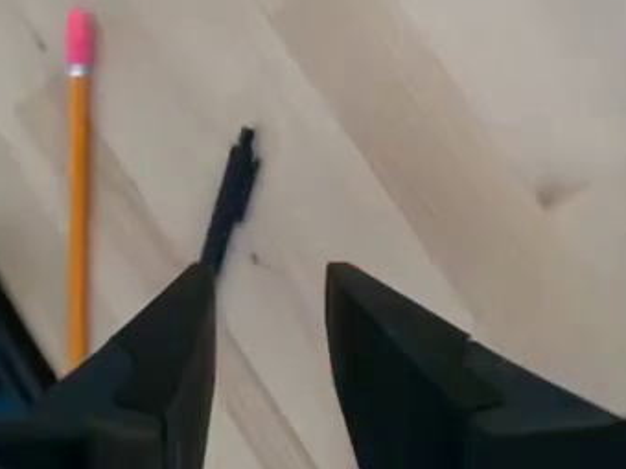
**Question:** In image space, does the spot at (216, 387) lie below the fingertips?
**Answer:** yes

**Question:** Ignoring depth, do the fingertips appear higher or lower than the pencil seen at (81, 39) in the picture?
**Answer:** lower

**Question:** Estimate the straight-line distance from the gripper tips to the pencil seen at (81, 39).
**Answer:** approx 203 mm

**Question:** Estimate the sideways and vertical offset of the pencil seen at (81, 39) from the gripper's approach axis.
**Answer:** 78 mm left, 20 mm up

